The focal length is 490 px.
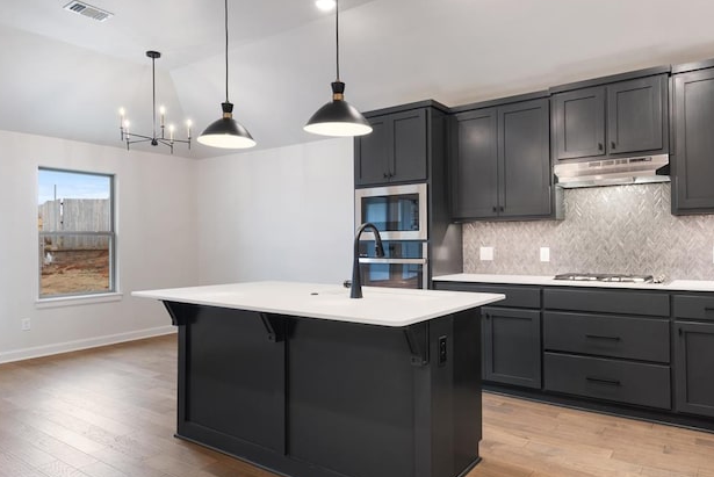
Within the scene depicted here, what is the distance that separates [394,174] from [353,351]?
7.64 feet

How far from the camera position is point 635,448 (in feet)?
9.26

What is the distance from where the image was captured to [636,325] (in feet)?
10.7

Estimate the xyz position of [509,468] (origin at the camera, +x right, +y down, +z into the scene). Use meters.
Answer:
(0.80, 1.21, 2.57)

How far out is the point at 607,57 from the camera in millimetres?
3640

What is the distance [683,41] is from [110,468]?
4.48 metres

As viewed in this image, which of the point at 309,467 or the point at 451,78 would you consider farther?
the point at 451,78

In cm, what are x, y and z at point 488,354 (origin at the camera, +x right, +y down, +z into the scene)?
(104, 92, 387)

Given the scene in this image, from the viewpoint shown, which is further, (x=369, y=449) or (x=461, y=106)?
(x=461, y=106)

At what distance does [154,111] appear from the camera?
18.3 feet

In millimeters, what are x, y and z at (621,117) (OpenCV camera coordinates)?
(1905, -869, 3501)

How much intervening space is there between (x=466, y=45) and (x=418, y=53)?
1.35 feet

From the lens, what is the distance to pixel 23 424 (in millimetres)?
3284

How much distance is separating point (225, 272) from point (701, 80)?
219 inches

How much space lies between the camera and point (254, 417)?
8.72 ft

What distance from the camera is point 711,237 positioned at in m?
3.52

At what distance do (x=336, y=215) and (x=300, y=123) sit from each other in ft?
3.64

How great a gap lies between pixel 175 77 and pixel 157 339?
126 inches

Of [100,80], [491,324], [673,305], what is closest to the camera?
[673,305]

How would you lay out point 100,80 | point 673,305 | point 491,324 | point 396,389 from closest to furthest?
point 396,389
point 673,305
point 491,324
point 100,80

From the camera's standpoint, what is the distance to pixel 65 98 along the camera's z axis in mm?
4908

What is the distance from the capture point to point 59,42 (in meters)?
4.28

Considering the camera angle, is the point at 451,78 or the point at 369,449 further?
the point at 451,78
